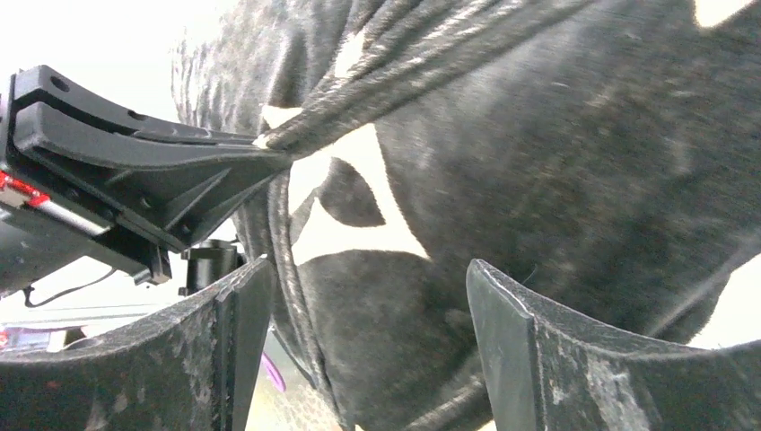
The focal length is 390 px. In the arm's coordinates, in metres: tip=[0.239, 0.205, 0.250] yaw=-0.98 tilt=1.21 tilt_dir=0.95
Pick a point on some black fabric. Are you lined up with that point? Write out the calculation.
Black fabric: pixel (555, 179)
Spot straight below the gripper: (446, 271)
Offset right in the image ≈ 0.053 m
Offset up in the image ≈ 0.036 m
Image right, in the arm's axes = (cos(yaw), sin(yaw)) = (cos(-0.98), sin(-0.98)) = (0.557, -0.830)
Image up, in the arm's axes = (-sin(yaw), cos(yaw)) = (0.830, 0.557)
Move = offset right · image right + offset up · image up = 0.053 · (0.557, -0.830) + 0.036 · (0.830, 0.557) = (0.059, -0.024) m
Target = tip + move = (0.239, 0.205) + (0.059, -0.024) = (0.298, 0.181) m
Distance to move = √(0.059² + (-0.024)²) = 0.064 m
Lined up (within 0.02 m)? 0.064 ≥ 0.02, so no
